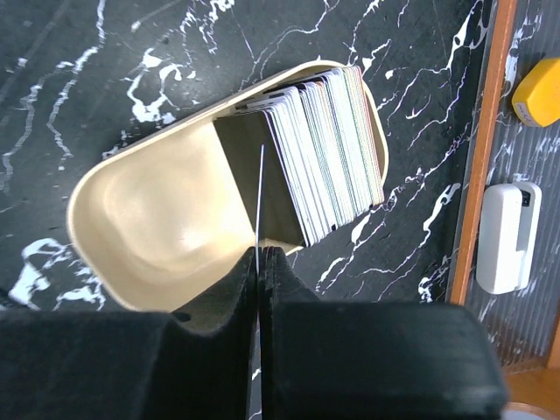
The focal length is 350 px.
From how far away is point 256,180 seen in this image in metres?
0.217

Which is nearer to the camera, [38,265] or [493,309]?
[38,265]

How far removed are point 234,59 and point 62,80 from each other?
100mm

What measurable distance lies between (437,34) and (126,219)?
264mm

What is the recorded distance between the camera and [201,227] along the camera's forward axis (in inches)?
9.46

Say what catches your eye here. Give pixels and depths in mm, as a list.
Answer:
- tray (149,219): 227 mm

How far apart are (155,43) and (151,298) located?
15.6cm

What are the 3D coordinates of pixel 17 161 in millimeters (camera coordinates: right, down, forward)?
(-152, -30, 196)

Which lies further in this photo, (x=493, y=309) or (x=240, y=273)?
(x=493, y=309)

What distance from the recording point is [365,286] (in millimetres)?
306

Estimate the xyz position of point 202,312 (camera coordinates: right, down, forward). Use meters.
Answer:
(-0.017, 0.022, 0.076)

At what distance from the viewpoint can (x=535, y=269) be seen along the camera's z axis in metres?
0.375

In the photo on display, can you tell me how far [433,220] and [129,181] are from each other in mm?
254

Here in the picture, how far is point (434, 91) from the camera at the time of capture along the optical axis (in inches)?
10.78

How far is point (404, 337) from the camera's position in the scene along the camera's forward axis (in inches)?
1.28

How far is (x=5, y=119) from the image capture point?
18.9 cm

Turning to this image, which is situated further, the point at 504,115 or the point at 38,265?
the point at 504,115

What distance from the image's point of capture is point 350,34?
9.39 inches
